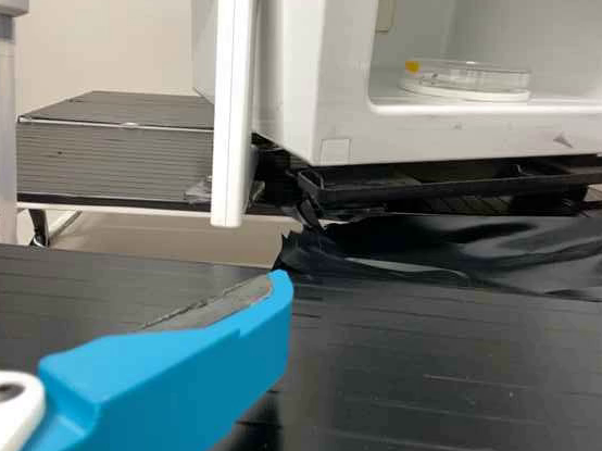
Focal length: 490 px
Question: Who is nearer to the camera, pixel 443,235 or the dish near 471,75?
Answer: pixel 443,235

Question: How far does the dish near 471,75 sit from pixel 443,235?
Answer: 13.3cm

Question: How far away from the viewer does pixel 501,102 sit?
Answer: 34.5cm

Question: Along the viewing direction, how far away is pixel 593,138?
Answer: 35.1cm

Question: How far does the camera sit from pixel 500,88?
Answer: 36.1cm

